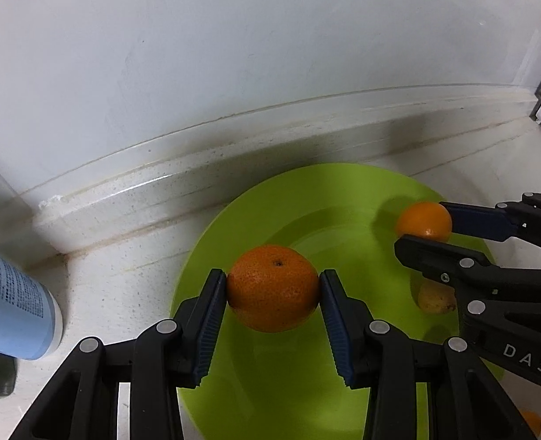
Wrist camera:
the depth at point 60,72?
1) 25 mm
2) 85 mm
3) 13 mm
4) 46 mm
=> 2) 85 mm
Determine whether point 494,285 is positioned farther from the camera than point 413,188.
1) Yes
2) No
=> 2) No
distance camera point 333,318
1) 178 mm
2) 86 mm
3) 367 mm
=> 2) 86 mm
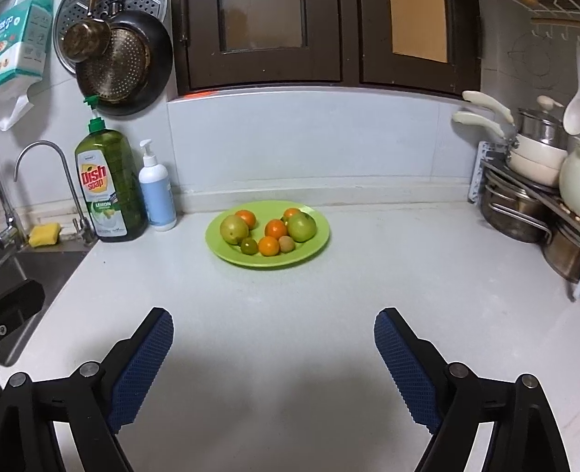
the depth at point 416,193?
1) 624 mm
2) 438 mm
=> 1) 624 mm
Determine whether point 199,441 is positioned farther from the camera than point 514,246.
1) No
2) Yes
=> 1) No
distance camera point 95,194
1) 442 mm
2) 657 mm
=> 1) 442 mm
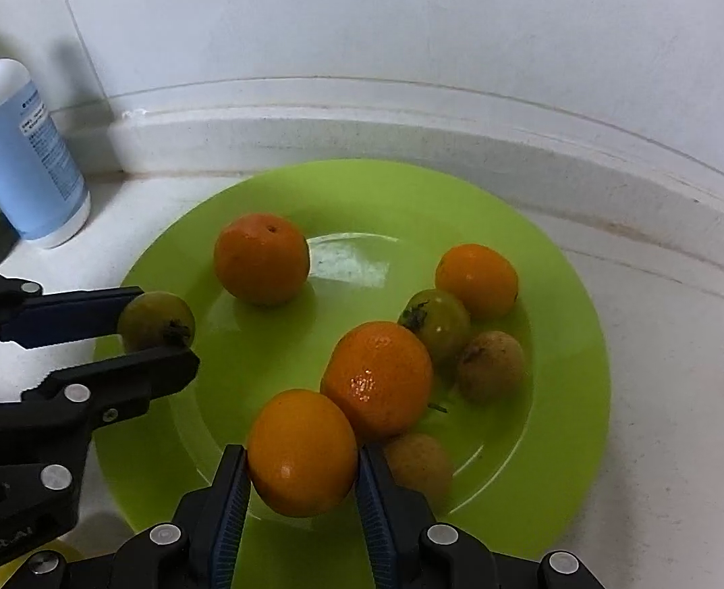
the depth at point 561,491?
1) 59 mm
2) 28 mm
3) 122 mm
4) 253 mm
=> 3) 122 mm
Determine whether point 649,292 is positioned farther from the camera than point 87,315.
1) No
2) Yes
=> 2) Yes
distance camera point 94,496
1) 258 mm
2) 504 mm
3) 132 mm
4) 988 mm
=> 3) 132 mm
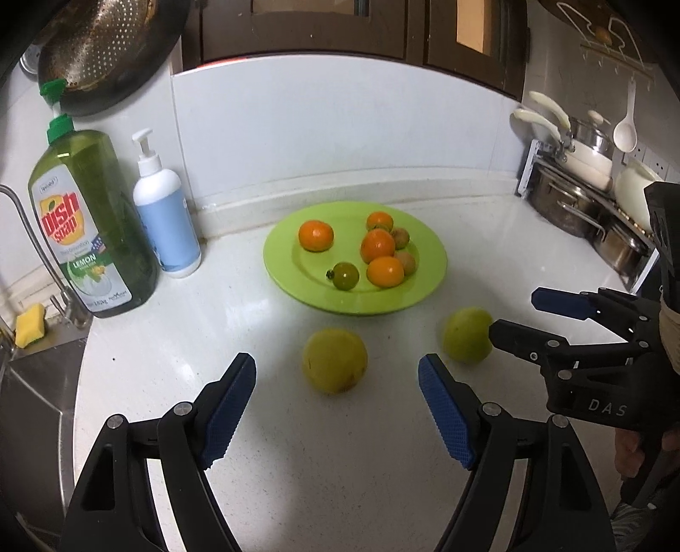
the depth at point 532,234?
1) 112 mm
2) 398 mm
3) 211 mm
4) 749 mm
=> 2) 398 mm
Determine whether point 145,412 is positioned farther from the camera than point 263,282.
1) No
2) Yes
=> 1) No
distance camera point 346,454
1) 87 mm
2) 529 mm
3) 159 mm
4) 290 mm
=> 3) 159 mm
